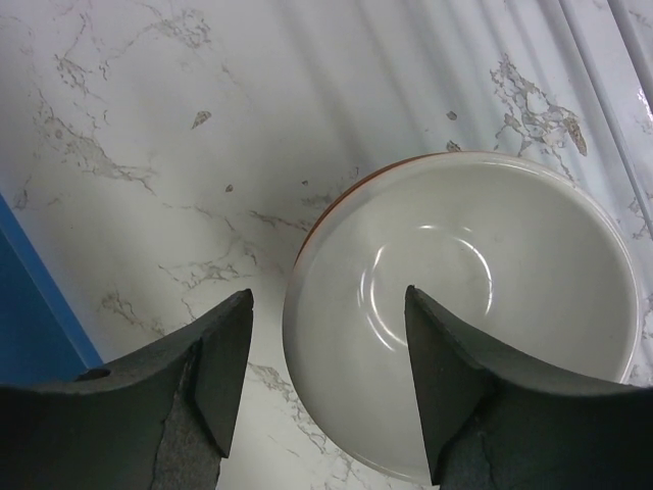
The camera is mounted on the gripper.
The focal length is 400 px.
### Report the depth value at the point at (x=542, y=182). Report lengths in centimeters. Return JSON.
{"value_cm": 12.7}

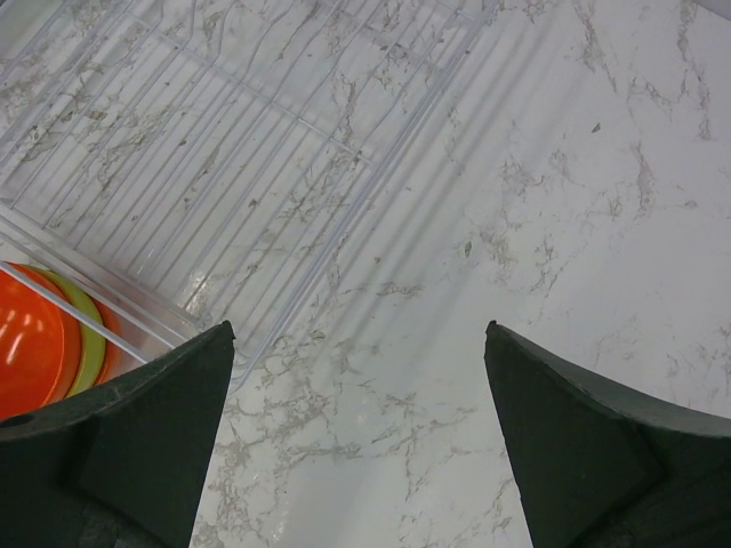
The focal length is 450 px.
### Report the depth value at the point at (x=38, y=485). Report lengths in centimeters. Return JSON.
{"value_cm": 6.1}

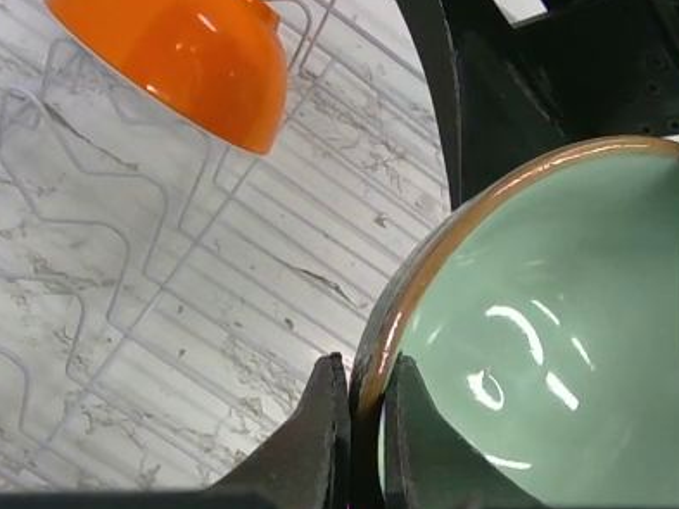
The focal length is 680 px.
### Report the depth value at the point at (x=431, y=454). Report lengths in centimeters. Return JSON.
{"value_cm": 8.8}

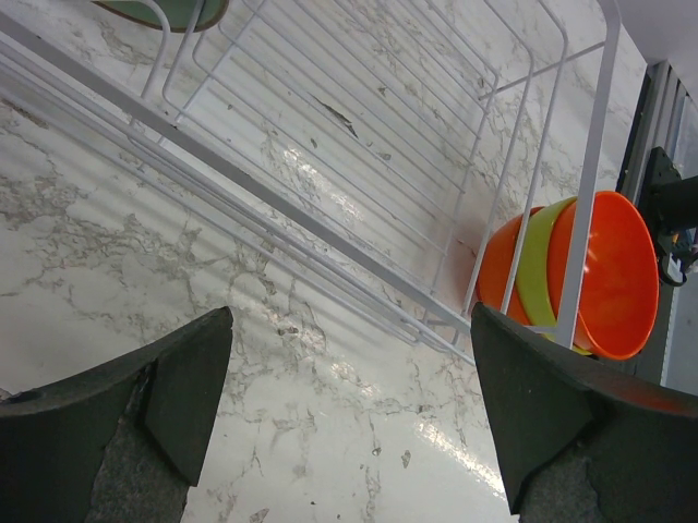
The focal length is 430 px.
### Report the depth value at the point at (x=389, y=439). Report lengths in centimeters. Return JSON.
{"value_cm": 28.4}

